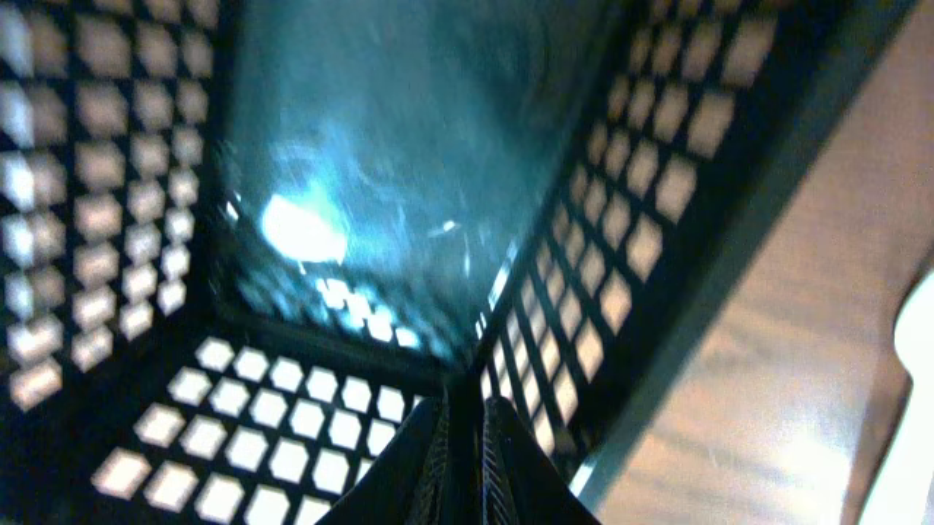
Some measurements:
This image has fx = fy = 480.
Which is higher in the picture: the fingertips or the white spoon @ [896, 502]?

The fingertips

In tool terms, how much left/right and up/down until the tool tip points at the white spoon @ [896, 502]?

Right: 186 millimetres, then down: 108 millimetres

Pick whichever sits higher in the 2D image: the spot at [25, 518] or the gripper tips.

The gripper tips

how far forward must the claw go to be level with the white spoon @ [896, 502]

Roughly 71 millimetres

